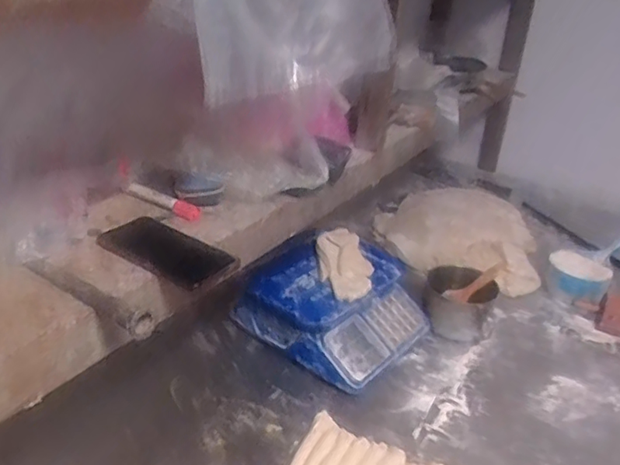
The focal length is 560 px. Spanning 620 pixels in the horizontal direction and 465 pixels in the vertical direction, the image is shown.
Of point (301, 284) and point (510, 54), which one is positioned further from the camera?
point (510, 54)

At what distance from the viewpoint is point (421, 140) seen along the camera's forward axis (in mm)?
1345

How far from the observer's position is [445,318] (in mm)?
1117

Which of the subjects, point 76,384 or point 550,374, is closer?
point 76,384

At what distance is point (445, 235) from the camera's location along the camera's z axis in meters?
1.363

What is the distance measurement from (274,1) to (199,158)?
24.4 cm

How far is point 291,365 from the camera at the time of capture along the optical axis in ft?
3.332

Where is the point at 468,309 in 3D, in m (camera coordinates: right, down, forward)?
(0.305, 0.147, 1.083)

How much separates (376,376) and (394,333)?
121 mm

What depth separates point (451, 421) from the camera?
0.931 meters

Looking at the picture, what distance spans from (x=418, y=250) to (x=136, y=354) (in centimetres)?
70.4

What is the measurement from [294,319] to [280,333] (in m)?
0.071

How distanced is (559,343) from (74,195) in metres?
0.972

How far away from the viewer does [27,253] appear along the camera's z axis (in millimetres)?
617

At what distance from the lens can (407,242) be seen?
141.4 centimetres

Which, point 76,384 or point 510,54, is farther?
point 510,54

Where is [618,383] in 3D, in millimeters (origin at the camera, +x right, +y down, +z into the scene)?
(583, 285, 1060)

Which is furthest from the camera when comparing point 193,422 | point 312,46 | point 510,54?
point 510,54

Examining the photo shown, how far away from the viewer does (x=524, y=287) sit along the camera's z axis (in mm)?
1321

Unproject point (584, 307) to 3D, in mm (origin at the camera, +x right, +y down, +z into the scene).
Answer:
(610, 167, 1249)

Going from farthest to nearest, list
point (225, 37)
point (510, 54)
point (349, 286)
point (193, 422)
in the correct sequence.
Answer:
point (510, 54) > point (349, 286) > point (193, 422) > point (225, 37)

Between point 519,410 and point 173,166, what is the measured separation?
27.72 inches

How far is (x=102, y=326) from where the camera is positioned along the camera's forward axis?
57.5 cm
